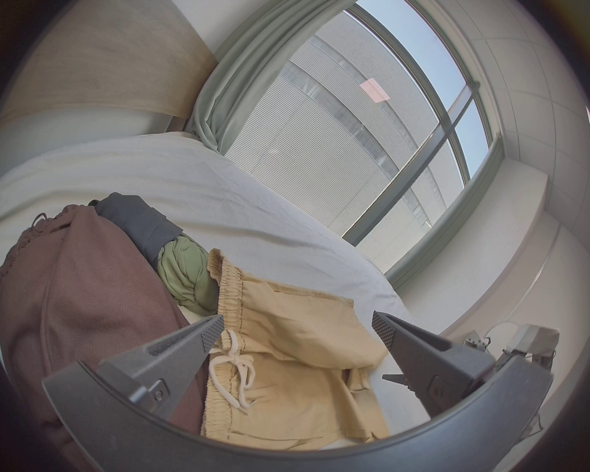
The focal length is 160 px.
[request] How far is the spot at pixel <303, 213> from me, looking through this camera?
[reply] approx. 1117 mm
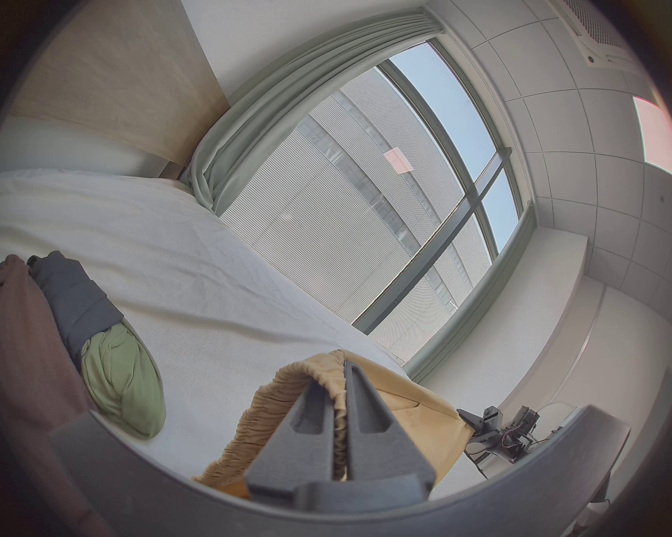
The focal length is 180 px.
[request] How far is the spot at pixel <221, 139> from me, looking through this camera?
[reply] approx. 654 mm
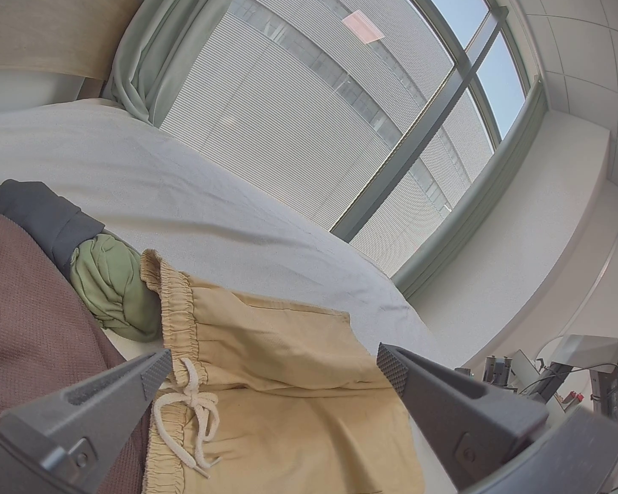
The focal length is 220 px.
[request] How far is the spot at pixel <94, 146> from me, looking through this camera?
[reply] approx. 329 mm
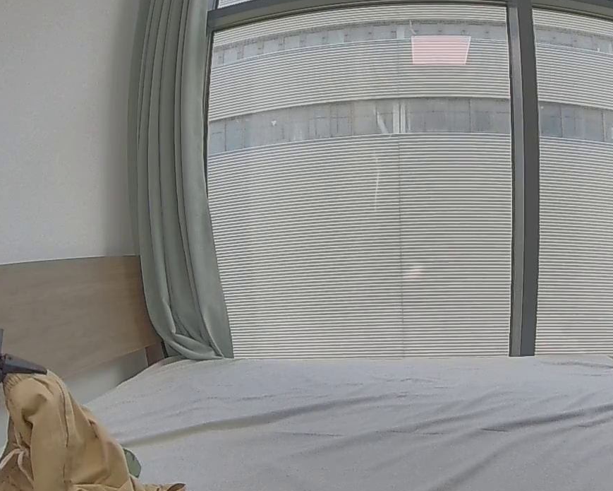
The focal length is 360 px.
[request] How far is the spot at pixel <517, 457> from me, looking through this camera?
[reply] approx. 527 mm
